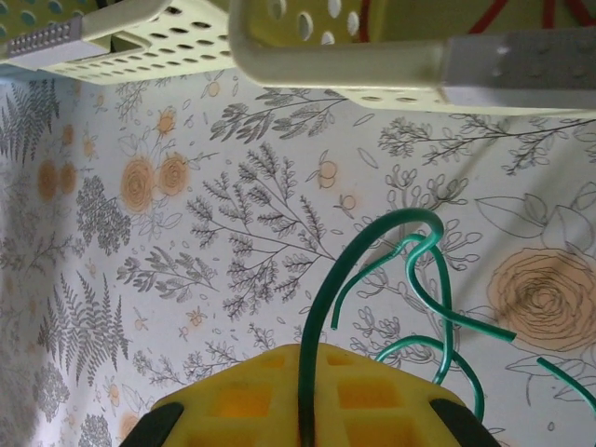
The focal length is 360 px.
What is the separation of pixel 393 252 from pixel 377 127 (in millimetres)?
59

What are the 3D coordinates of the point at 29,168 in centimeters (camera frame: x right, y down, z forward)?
(-27.9, -5.7, 36.9)

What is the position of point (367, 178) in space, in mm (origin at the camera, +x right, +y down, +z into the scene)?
(32, -21, 173)

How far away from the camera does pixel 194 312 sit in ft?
0.780

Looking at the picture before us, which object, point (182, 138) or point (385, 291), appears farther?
point (182, 138)

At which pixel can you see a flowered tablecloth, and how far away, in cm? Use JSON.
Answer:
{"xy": [186, 233], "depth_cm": 24.1}

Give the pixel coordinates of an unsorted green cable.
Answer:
(310, 335)

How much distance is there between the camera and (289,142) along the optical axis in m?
0.197

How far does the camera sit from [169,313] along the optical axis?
0.251m

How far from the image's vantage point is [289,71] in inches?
3.77

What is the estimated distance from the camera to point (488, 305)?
0.476 feet

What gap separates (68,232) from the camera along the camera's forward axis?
1.074 feet

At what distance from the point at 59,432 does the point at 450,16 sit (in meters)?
0.446

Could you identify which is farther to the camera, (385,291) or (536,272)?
(385,291)

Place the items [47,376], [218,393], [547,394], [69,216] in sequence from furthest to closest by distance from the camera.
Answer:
[47,376]
[69,216]
[547,394]
[218,393]

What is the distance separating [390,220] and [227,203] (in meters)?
0.159

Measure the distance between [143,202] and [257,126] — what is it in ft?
0.375

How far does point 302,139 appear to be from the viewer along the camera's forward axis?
19.2 cm

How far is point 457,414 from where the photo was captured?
0.058 meters
